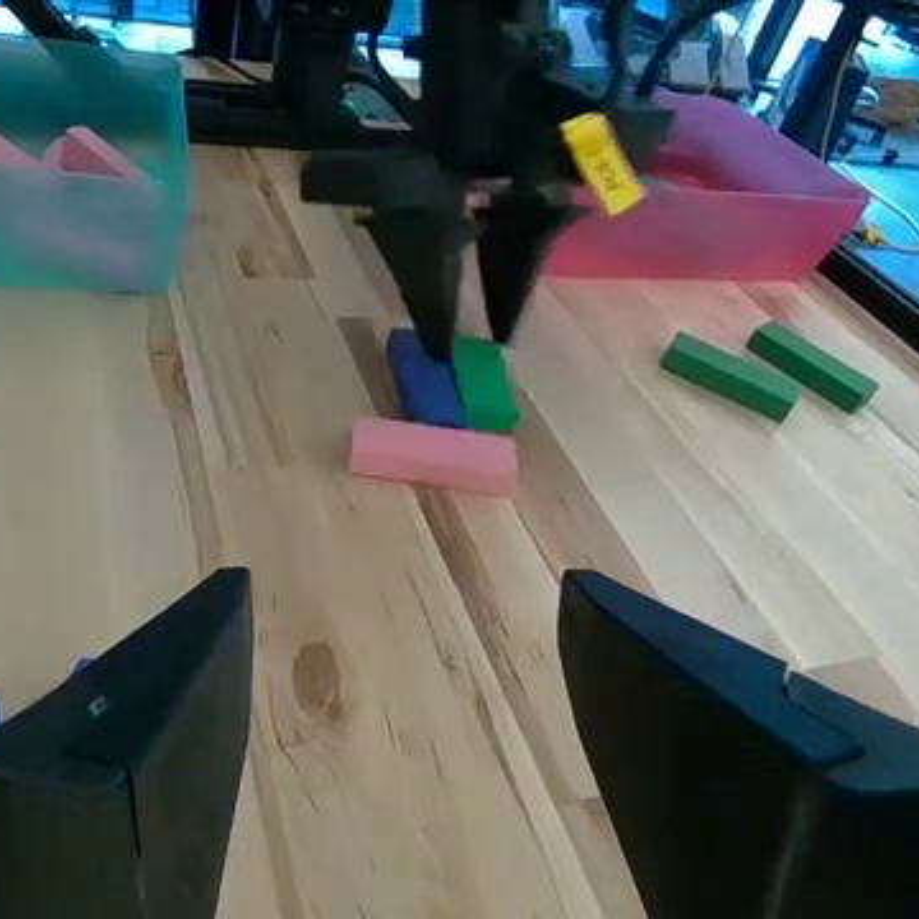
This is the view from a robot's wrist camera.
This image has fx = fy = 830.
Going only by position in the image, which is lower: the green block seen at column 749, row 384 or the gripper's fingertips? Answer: the gripper's fingertips
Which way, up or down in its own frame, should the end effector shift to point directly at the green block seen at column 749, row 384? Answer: down
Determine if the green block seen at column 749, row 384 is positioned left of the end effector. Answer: no
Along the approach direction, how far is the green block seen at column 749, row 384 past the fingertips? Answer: about 35.1 cm
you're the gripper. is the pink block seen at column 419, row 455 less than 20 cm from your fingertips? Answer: no
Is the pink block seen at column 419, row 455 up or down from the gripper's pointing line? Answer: down
